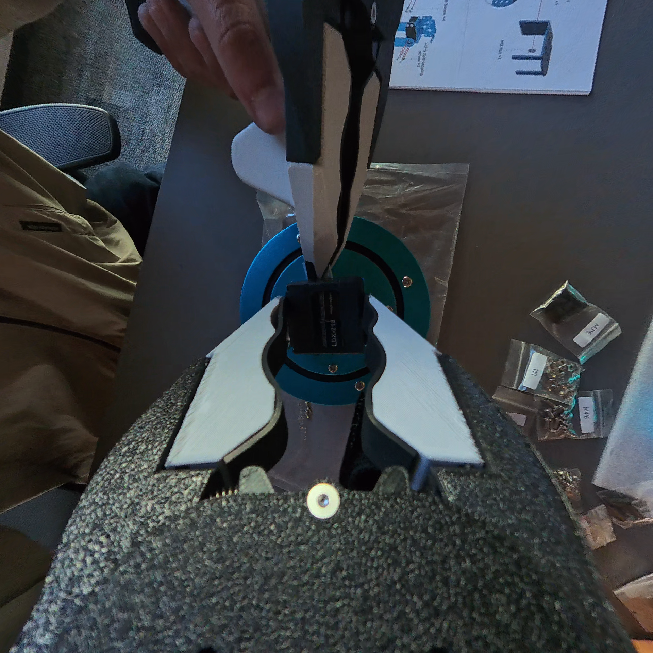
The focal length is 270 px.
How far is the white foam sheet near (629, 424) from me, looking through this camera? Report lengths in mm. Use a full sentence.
The white foam sheet near (629, 424) appears at a camera distance of 223 mm.
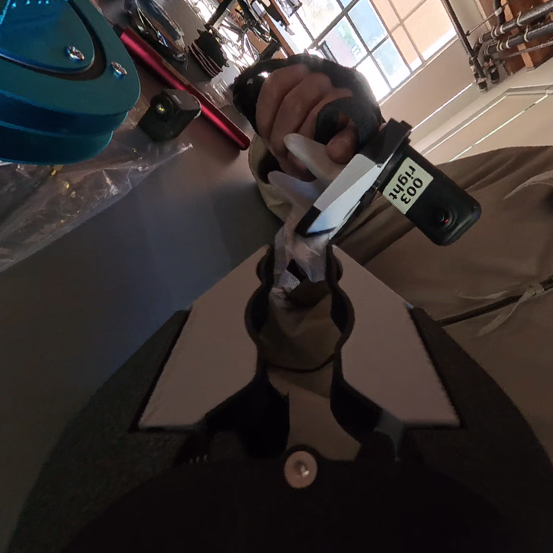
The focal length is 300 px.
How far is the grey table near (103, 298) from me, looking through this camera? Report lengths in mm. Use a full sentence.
The grey table near (103, 298) appears at a camera distance of 168 mm.
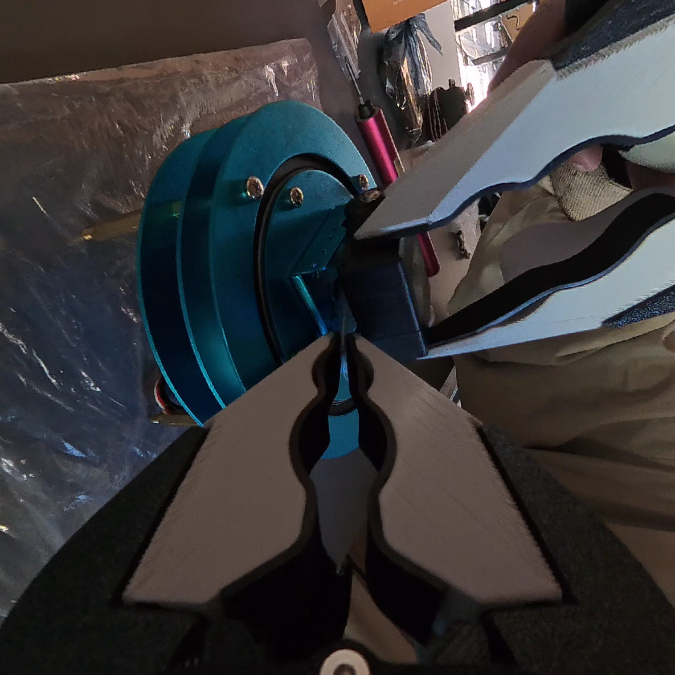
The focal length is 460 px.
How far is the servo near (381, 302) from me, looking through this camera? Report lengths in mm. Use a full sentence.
The servo near (381, 302) appears at a camera distance of 140 mm.
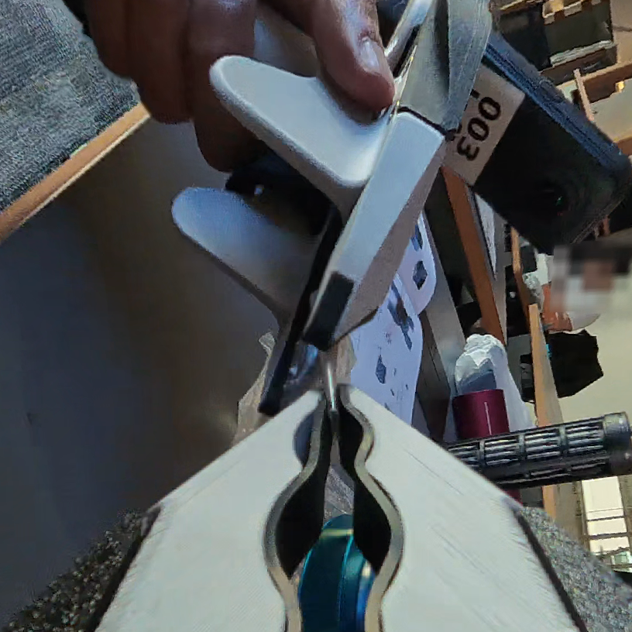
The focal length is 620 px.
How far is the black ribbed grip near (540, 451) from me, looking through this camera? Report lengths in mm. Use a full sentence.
The black ribbed grip near (540, 451) appears at a camera distance of 539 mm.
